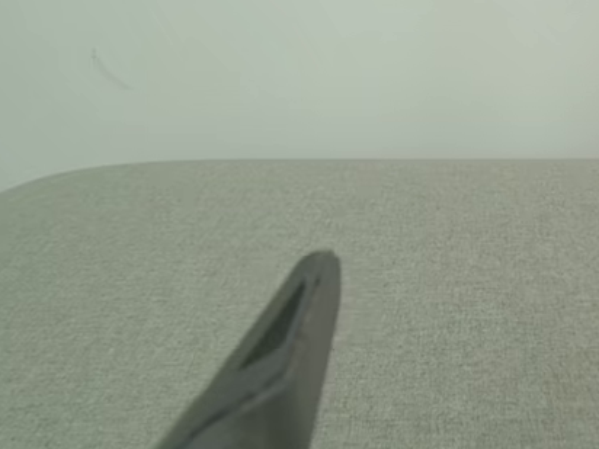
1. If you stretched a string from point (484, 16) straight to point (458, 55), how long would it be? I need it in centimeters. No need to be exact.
4
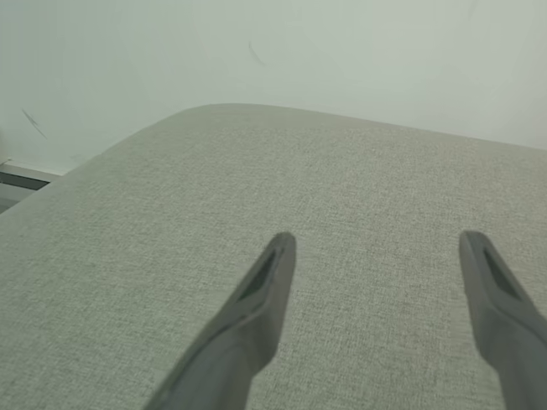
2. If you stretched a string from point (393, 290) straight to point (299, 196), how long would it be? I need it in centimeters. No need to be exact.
12
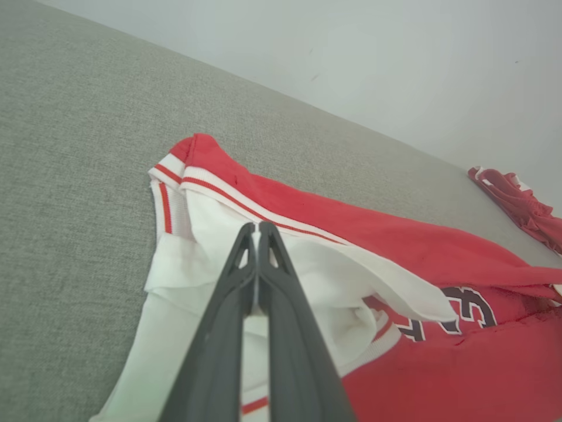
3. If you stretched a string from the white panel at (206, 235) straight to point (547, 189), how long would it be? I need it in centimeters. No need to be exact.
122
